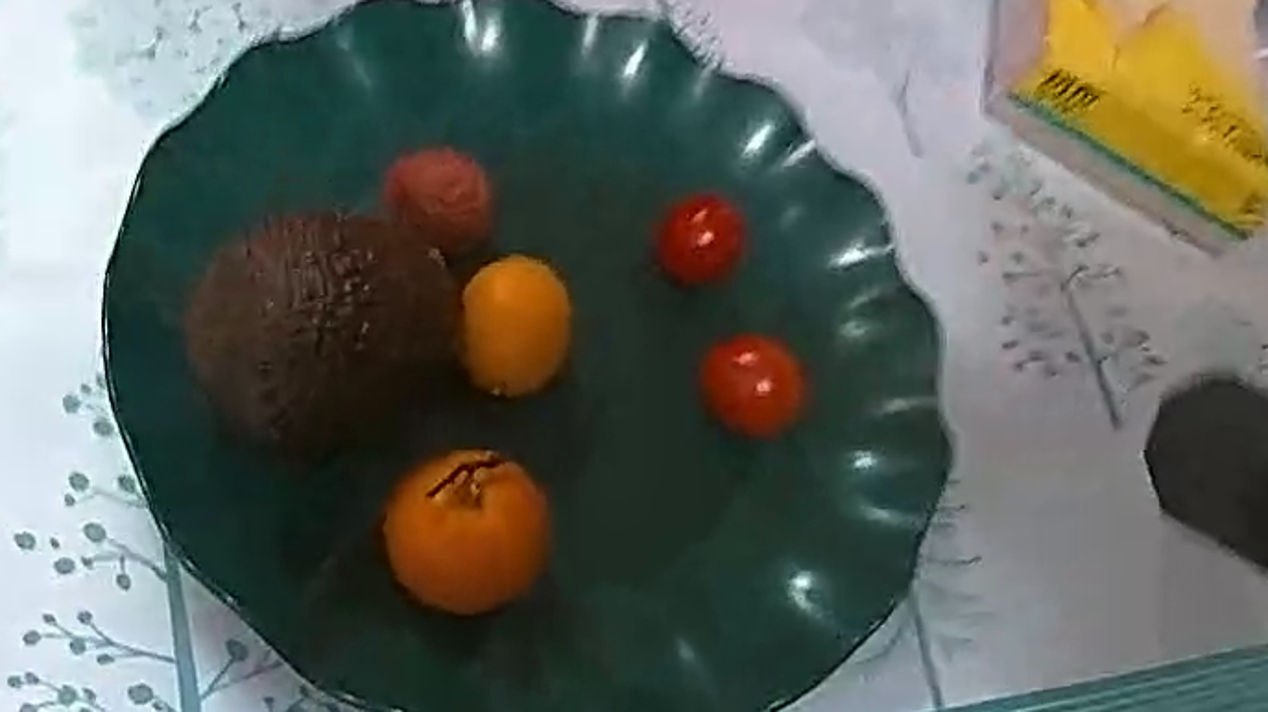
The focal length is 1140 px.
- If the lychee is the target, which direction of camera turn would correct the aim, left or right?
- Left.
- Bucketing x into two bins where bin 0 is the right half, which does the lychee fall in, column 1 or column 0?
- Column 1.
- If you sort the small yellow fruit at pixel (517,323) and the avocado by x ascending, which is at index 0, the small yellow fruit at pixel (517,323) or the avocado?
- The avocado.
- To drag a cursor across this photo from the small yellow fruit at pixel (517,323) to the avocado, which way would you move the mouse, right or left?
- Left.
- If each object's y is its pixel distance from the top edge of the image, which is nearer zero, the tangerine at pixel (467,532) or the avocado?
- The avocado.
